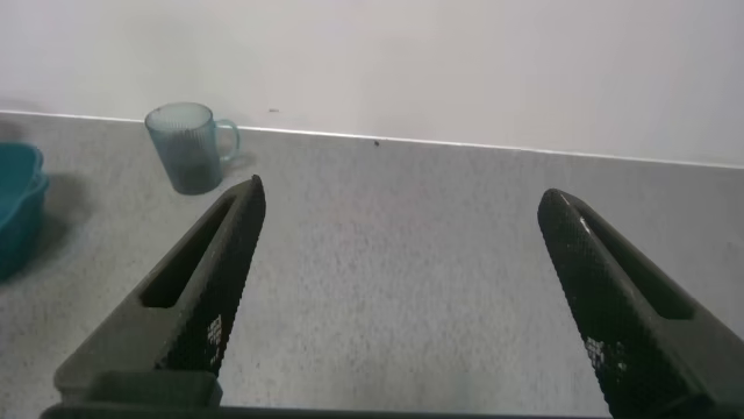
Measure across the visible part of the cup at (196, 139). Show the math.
Real size ≈ 12.4 cm
Edge pixels: (180, 102), (217, 184)
Apparent size = √((217 - 180)² + (184 - 102)²) = 90 px
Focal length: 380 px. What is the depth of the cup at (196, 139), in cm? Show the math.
Depth = focal length · real size / apparent size = 380 · 12.4 / 90 = 52.4 cm
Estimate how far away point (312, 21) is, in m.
0.58
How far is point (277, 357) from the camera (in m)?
0.38
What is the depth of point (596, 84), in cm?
63.4
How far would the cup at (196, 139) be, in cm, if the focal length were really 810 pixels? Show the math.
Depth = focal length · real size / apparent size = 810 · 12.4 / 90 = 111.6 cm
